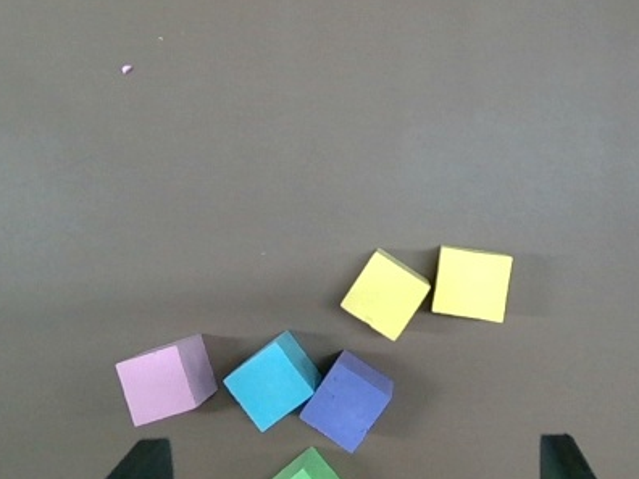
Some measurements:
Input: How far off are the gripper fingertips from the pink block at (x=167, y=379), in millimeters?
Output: roughly 445 millimeters
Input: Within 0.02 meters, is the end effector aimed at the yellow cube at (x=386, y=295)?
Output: Nope.
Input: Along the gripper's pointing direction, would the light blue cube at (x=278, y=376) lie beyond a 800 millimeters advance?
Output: Nope.
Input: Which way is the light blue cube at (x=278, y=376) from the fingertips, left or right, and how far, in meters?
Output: 0.094 meters to the left.
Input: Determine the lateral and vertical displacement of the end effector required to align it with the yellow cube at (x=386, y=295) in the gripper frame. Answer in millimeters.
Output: Move the gripper 3 millimeters to the right and 55 millimeters down.
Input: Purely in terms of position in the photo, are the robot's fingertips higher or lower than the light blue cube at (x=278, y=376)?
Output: The robot's fingertips are lower in the photo.
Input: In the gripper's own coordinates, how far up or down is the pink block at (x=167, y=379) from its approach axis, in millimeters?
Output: The TCP, moving up or down in the end effector's frame to center on the pink block at (x=167, y=379), needs to go 130 millimeters down.
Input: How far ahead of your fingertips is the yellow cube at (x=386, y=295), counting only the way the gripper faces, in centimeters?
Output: Around 38.7 centimeters forward.
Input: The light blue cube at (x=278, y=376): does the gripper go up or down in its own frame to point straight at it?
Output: Shift down.
